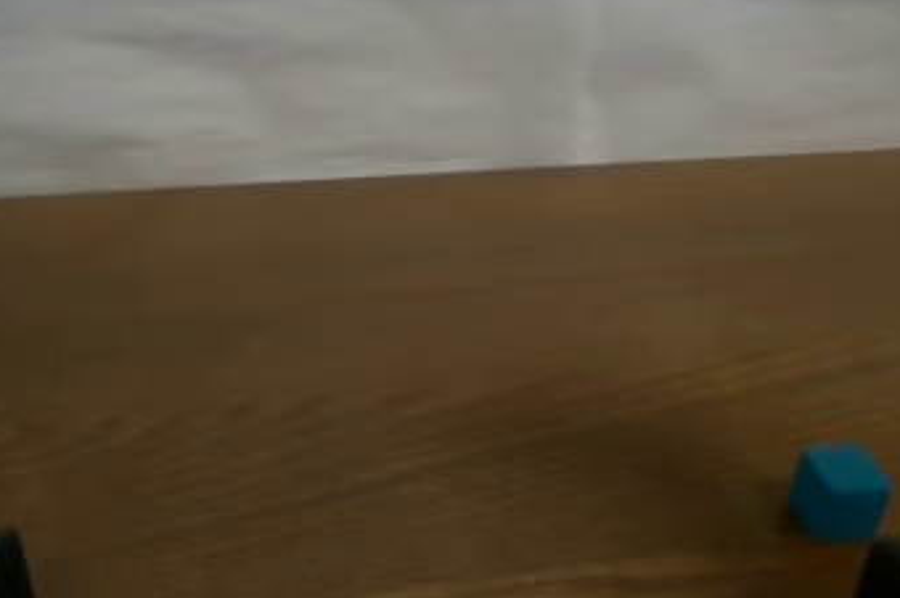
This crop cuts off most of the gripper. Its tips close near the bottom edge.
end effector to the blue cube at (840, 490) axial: 20.3 centimetres
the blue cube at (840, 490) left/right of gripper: right
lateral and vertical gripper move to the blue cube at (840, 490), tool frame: right: 14.9 centimetres, then down: 15.3 centimetres
